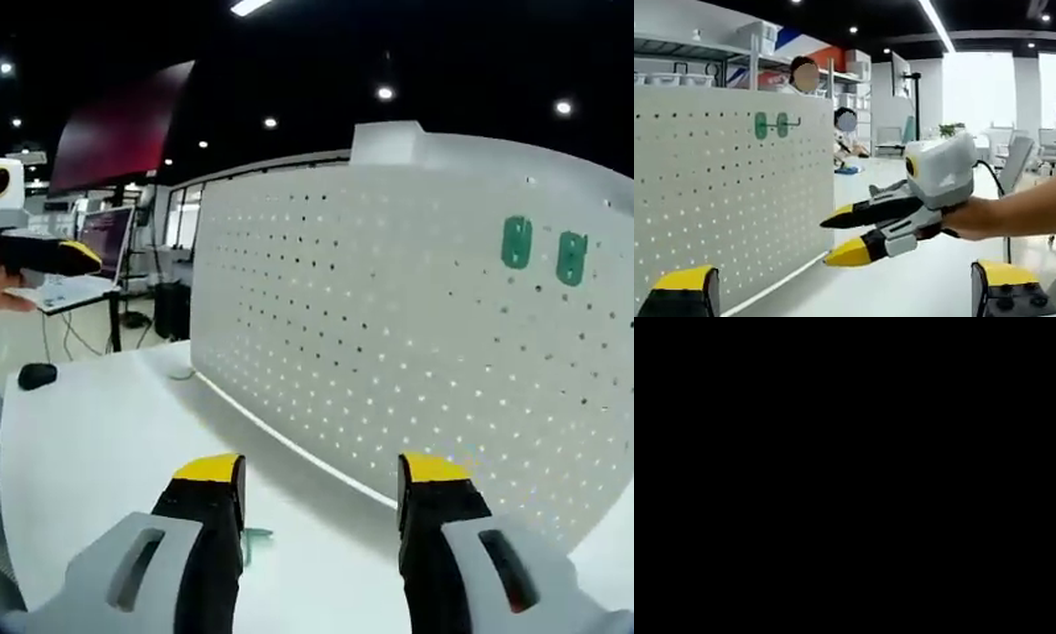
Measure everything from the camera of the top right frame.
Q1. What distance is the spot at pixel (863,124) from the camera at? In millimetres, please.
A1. 5080 mm

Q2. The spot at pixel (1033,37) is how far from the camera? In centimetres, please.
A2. 357.5 cm

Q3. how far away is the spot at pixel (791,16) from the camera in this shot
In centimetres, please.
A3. 372.0 cm

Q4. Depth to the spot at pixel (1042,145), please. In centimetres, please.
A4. 361.8 cm

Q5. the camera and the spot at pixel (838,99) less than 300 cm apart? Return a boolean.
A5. False

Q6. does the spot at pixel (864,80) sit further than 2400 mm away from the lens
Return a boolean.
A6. True

